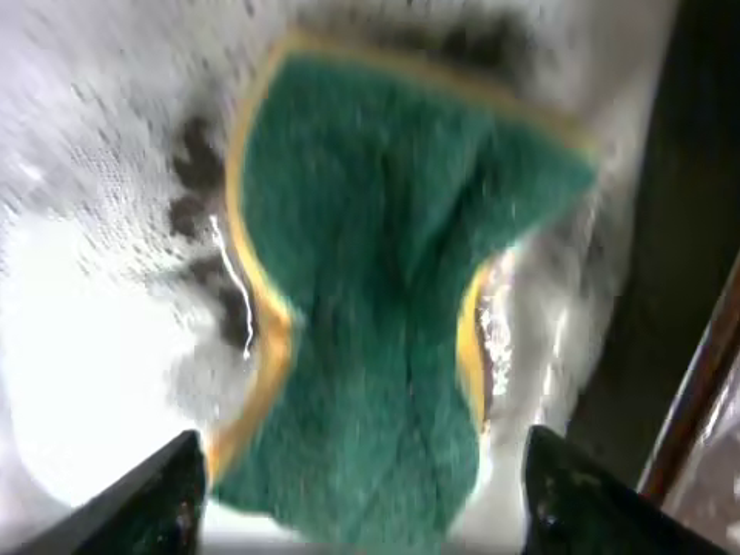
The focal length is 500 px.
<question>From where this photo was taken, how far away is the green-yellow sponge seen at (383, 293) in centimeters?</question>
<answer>10.7 cm.</answer>
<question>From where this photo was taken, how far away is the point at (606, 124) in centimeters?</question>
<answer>11.6 cm.</answer>
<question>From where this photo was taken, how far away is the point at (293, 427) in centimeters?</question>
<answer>11.6 cm.</answer>
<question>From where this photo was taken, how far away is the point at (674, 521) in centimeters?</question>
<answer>6.1 cm.</answer>
